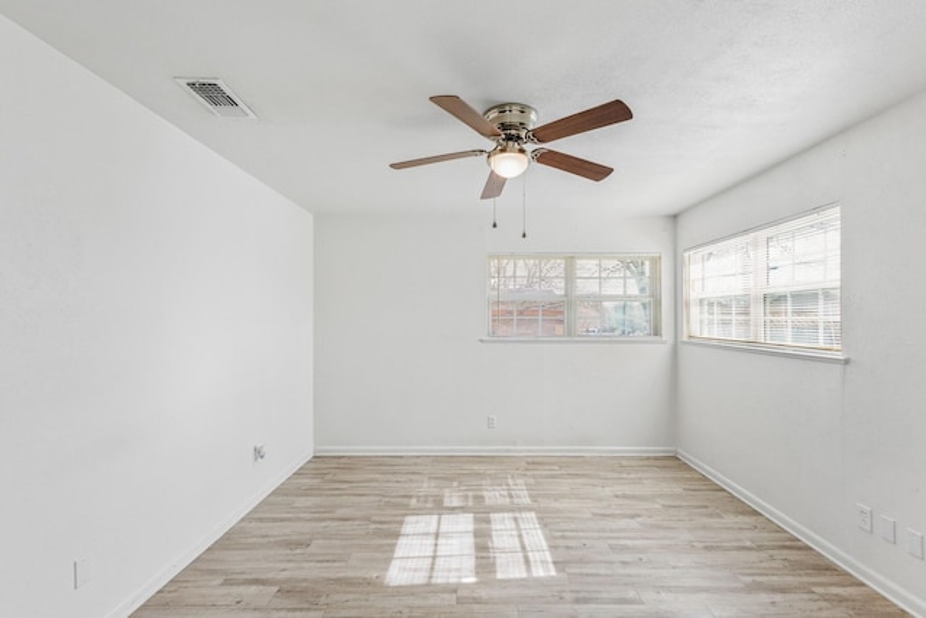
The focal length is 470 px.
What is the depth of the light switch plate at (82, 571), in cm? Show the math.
Opposite edges: (82, 558), (82, 587)
Physical span ≈ 12.1 cm
Apparent span = 587 - 558 = 29 px
Distance from the camera = focal length × physical span / apparent span = 470 × 12.1 / 29 = 196.1 cm
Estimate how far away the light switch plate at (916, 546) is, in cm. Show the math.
Opposite edges: (915, 530), (918, 559)
Physical span ≈ 13.7 cm
Apparent span = √((918 - 915)² + (559 - 530)²) = 29 px
Distance from the camera = focal length × physical span / apparent span = 470 × 13.7 / 29 = 222.0 cm
